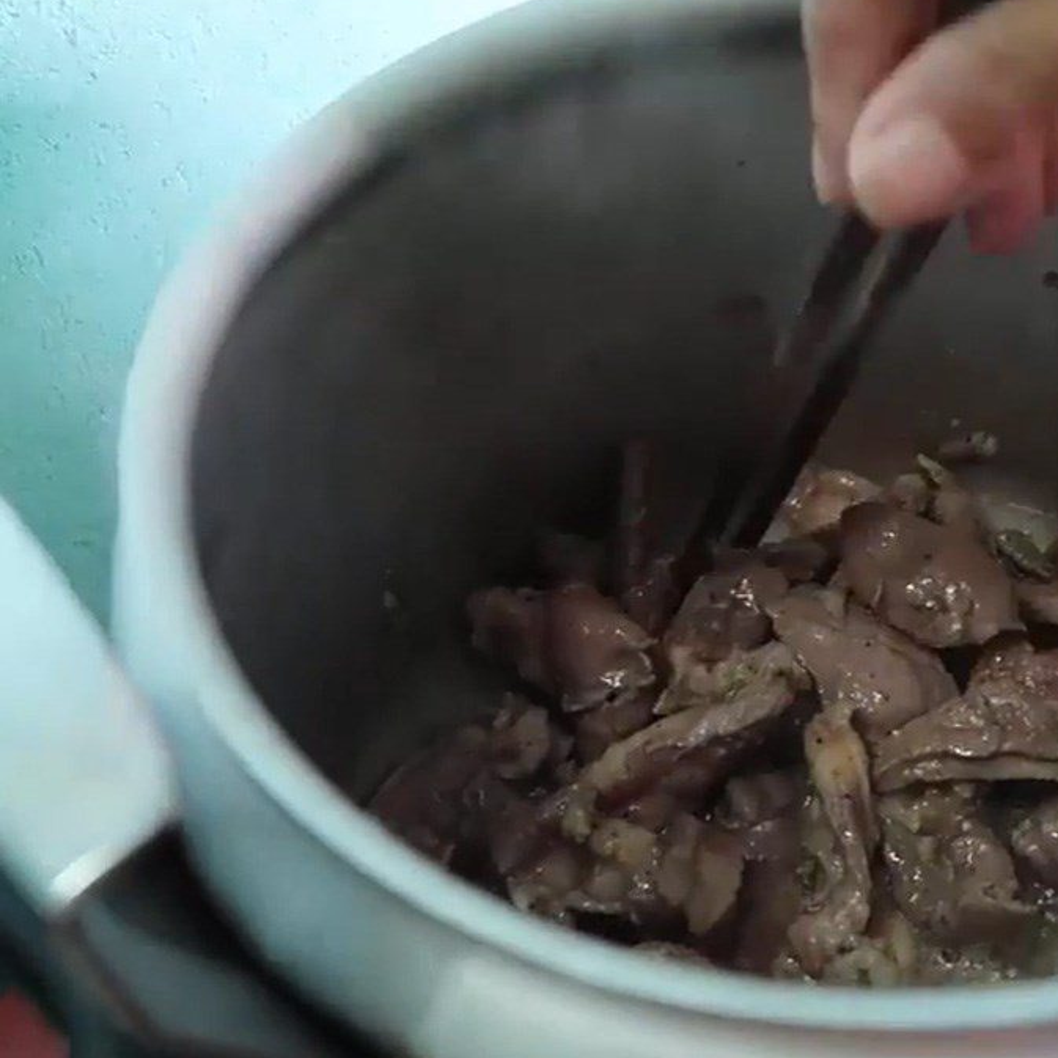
Input: What's the z-distance of the browned meat at [833, 843] from the camera in millimetres?
Output: 510
Input: is the surface at [8, 679] further away than 850 millimeters from cam
Output: nope
Input: Tell me how far into the scene the surface at [800, 626] sits, measured from the camera. [millimetres]
Output: 545
Input: distance camera the surface at [851, 692]
[millimetres]
Output: 533
Input: How far from the camera would you say the surface at [978, 41] is in millimetres?
Output: 420
Input: How long would a straight line from the browned meat at [833, 843] to the surface at [800, 626] be in millimetres?
Output: 51
Input: distance from the surface at [8, 679] to the surface at [978, 41] in millimetres?
Output: 167
